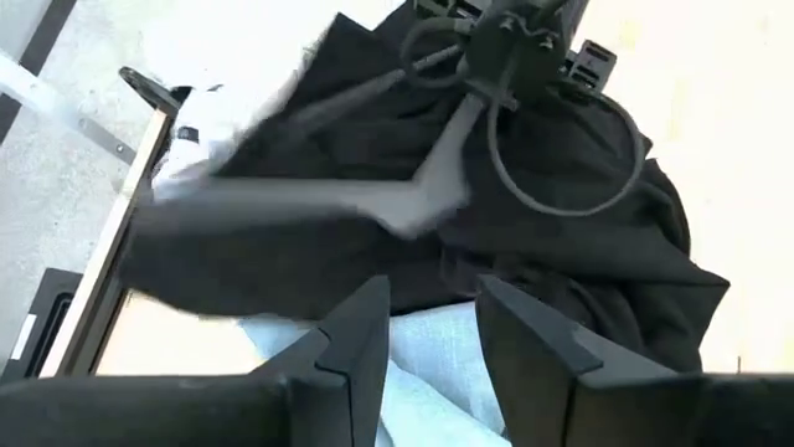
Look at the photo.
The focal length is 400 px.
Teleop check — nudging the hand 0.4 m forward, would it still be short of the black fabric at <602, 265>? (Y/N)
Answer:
N
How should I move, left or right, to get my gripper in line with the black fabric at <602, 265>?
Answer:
right
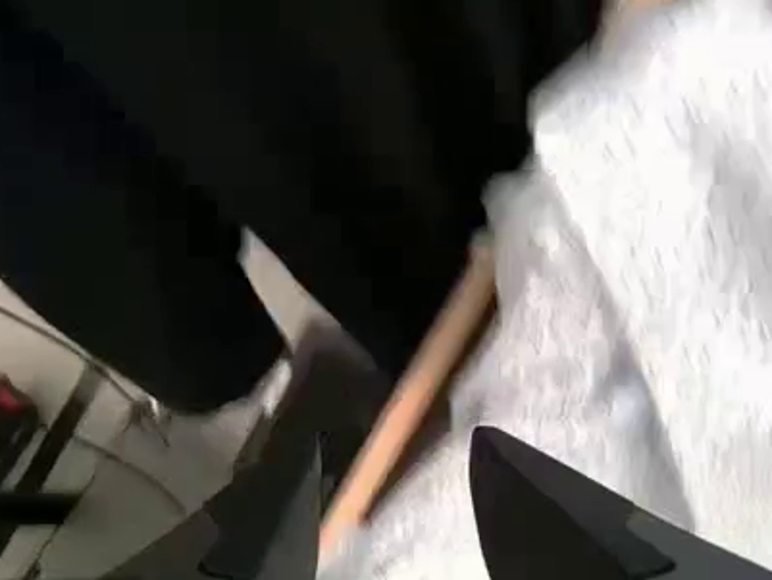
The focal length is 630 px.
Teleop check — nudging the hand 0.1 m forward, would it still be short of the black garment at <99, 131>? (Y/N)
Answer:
Y
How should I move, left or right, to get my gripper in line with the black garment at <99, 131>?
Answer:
left
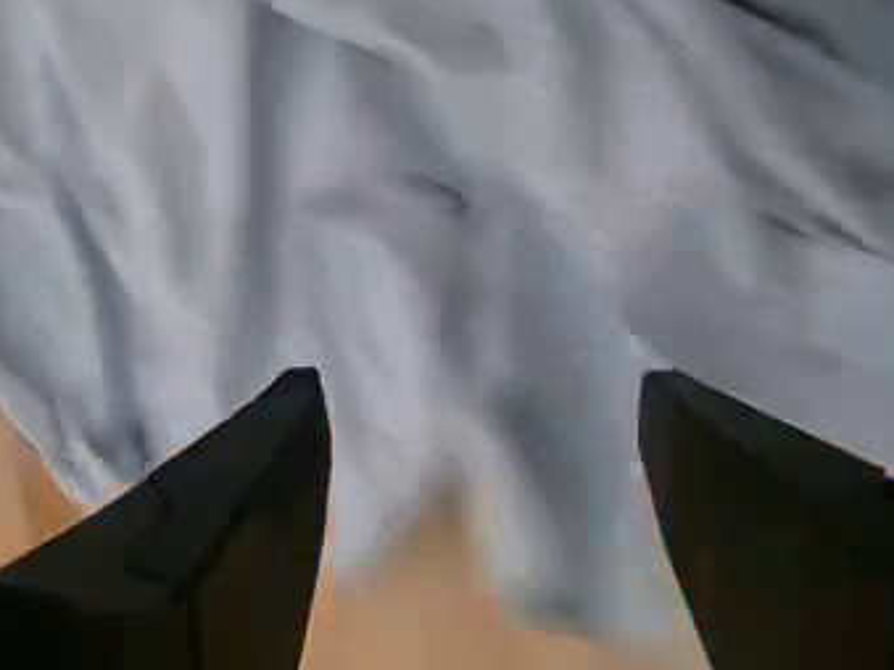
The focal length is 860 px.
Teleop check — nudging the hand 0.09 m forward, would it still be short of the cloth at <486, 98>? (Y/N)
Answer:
Y
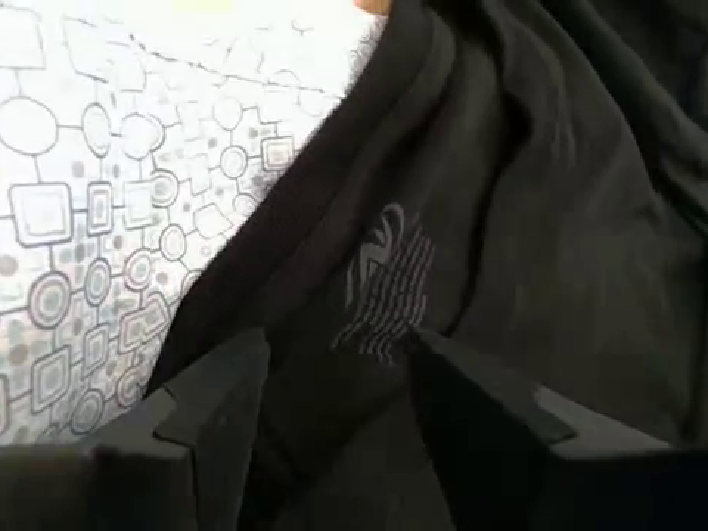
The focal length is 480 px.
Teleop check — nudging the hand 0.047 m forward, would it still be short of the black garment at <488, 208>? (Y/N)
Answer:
Y
